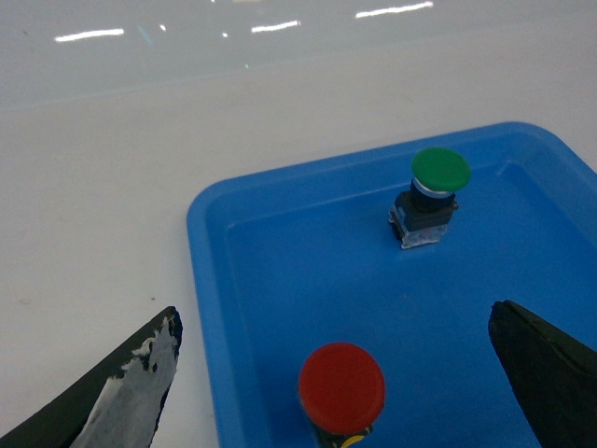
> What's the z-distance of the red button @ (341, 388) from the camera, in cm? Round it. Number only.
16
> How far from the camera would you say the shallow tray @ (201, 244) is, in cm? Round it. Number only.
26
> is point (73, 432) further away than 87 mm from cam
No
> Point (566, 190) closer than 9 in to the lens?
No
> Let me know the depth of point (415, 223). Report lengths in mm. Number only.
263
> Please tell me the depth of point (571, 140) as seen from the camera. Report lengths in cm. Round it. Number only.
38
